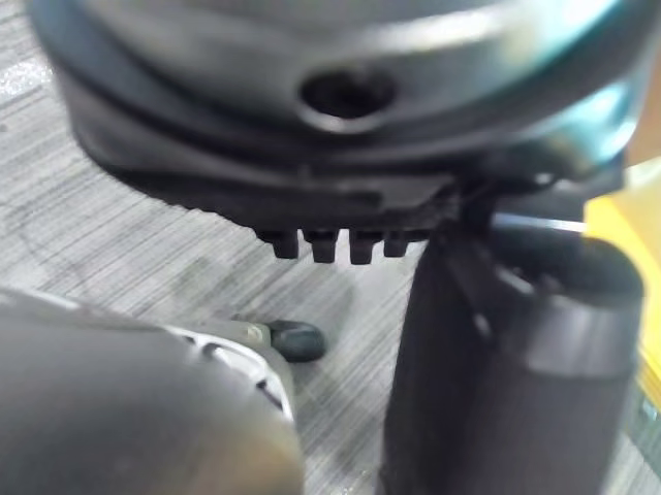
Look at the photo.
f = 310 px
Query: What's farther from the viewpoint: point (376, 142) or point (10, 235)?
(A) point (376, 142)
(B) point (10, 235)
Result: B
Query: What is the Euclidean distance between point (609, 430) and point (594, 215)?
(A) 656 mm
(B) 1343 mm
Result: A
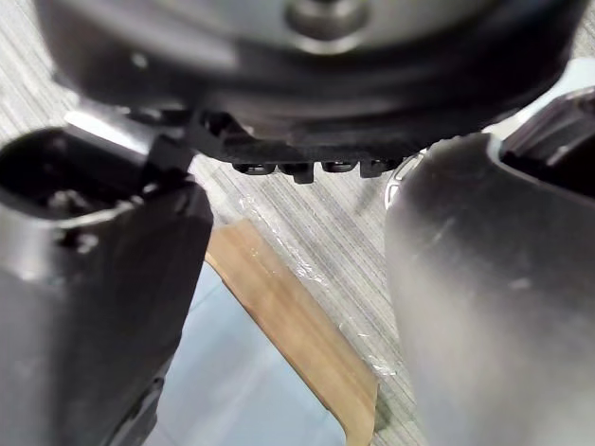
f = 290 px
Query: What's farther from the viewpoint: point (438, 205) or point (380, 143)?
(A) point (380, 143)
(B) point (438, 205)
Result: B
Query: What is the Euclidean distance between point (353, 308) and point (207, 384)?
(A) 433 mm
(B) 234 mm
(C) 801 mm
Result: A
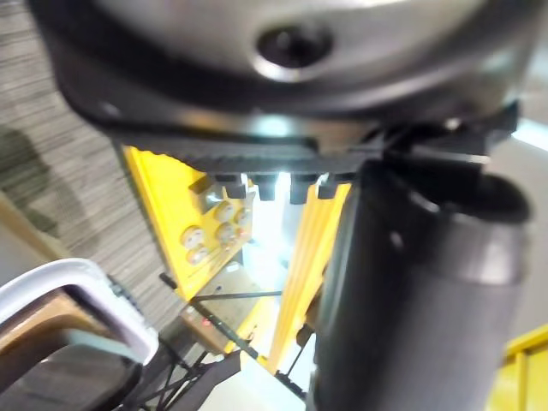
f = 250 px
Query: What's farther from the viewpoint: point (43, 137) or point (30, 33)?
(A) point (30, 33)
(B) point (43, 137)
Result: B
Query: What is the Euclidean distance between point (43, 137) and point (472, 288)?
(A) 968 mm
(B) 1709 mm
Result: A
